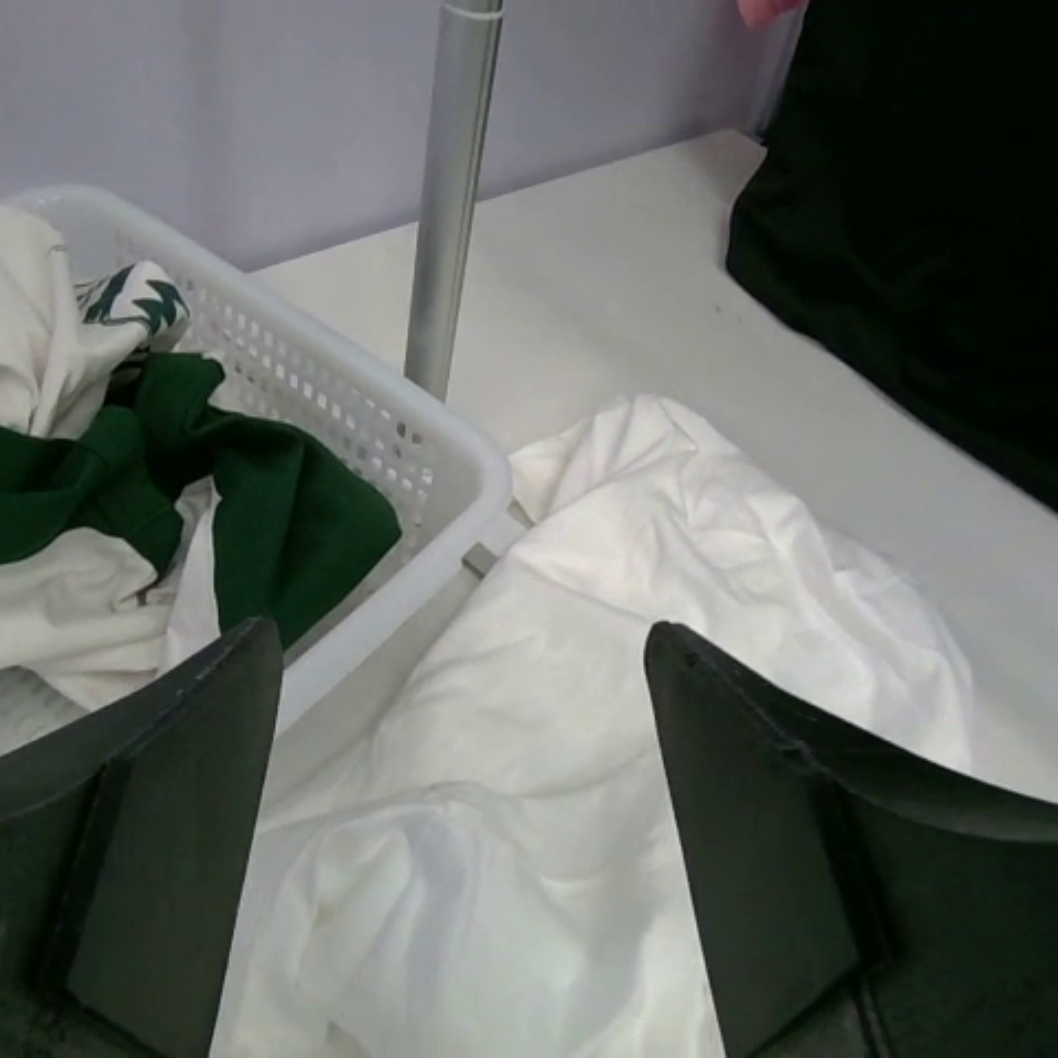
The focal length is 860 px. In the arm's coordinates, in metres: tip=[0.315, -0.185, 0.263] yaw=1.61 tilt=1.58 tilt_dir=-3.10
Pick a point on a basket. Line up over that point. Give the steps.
Basket: at (294, 373)
Spot straight below the gripper: (433, 941)
Gap right in the picture ≈ -0.084 m
Gap up in the picture ≈ 0.266 m
Picture right, in the arm's axes = (cos(yaw), sin(yaw)) = (cos(1.61), sin(1.61)) = (-0.039, 0.999)
Picture up, in the arm's axes = (-sin(yaw), cos(yaw)) = (-0.999, -0.039)
Move = gap right × picture right + gap up × picture up = -0.084 × (-0.039, 0.999) + 0.266 × (-0.999, -0.039) = (-0.262, -0.094) m
Target = tip + move = (0.315, -0.185) + (-0.262, -0.094) = (0.053, -0.279) m
Distance to move = √((-0.262)² + (-0.094)²) = 0.278 m
Lined up before the move (within 0.02 m)? 0.278 ≥ 0.02, so no
